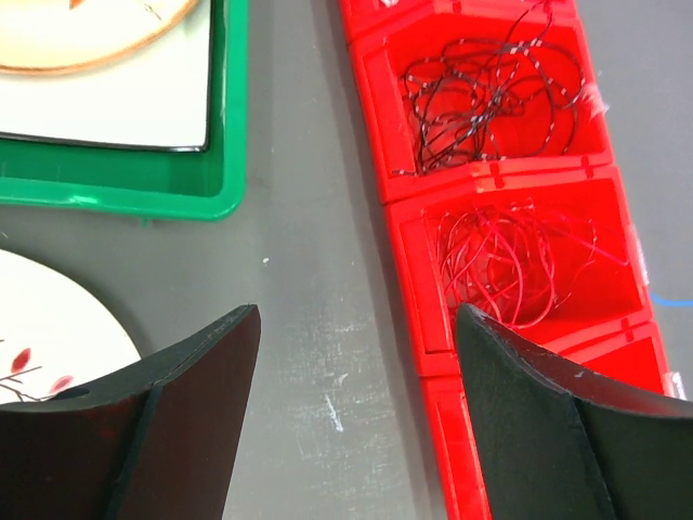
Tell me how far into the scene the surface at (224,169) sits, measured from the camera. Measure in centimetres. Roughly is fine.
22 cm
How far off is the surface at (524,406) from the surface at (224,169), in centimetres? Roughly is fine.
19 cm
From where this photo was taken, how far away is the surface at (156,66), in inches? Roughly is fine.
10 in
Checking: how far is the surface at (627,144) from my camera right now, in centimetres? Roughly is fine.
46 cm
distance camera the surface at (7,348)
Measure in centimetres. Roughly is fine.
22 cm
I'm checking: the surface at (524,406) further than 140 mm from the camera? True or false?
False
